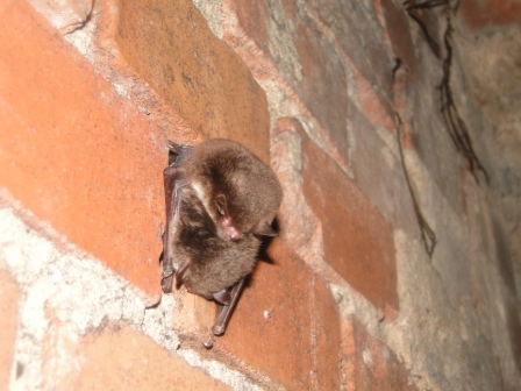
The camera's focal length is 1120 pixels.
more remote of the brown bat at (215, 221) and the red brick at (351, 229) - the red brick
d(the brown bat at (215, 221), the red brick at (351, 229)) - 163 mm
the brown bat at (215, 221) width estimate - 40 mm
